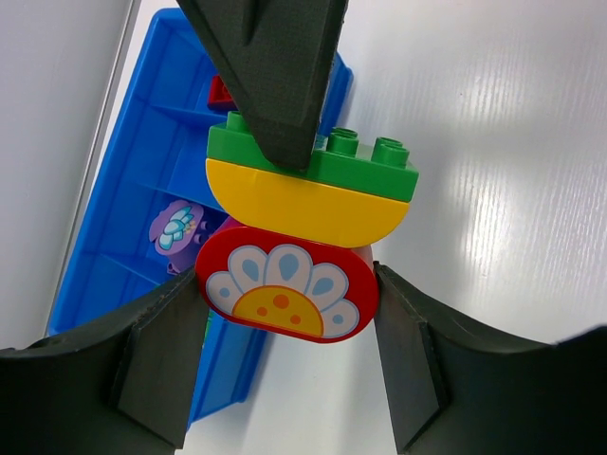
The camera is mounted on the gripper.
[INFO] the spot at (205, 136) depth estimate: 17 inches
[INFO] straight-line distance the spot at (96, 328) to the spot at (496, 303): 10 inches
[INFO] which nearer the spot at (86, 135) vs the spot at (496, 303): the spot at (496, 303)
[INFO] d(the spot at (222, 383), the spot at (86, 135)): 18 inches
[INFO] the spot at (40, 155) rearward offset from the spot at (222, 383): 8 inches
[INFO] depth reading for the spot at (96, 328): 3 inches
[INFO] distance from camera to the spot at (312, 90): 4 inches
